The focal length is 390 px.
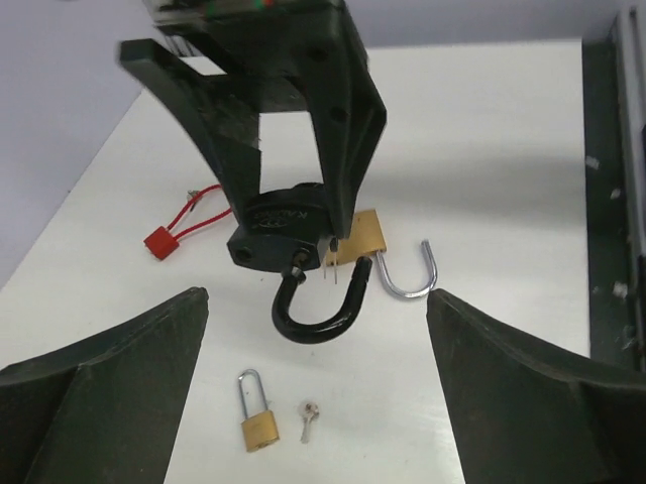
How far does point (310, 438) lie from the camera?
1.133 ft

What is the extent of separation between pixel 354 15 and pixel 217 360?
570 millimetres

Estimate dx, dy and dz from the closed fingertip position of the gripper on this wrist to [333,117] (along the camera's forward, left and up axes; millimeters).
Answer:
(31, -8, 78)

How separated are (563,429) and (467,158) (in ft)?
1.433

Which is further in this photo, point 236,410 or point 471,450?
point 236,410

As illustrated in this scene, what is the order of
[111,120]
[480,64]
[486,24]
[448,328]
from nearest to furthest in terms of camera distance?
1. [448,328]
2. [480,64]
3. [486,24]
4. [111,120]

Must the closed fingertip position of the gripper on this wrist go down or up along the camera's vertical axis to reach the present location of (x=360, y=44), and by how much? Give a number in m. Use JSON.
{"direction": "up", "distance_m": 0.107}

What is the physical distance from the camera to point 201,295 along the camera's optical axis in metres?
0.143

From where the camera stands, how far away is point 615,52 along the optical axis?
0.509 metres

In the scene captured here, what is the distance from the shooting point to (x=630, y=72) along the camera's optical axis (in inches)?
18.53

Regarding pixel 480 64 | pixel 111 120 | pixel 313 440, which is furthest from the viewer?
pixel 111 120

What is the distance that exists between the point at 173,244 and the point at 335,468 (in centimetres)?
31.7

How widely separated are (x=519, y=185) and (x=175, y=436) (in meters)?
0.422

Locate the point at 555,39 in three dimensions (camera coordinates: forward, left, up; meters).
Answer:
(0.580, -0.345, 0.310)

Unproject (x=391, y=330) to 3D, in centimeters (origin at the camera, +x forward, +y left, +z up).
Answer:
(37.8, -6.3, -8.0)

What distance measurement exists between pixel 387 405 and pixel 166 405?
0.890 ft

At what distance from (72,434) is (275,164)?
486mm

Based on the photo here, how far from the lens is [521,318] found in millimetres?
356

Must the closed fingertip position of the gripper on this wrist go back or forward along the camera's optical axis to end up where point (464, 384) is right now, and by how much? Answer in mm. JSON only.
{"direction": "back", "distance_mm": 38}

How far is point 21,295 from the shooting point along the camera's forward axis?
1.697 feet

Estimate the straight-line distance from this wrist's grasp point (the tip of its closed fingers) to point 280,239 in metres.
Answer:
0.063

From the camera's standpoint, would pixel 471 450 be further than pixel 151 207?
No

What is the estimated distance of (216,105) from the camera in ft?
0.694

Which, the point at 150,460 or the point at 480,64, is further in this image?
the point at 480,64

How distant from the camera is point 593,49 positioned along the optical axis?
0.519 metres

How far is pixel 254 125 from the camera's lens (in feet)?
0.826

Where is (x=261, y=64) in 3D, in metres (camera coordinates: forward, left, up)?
(0.191, 0.031, 0.089)
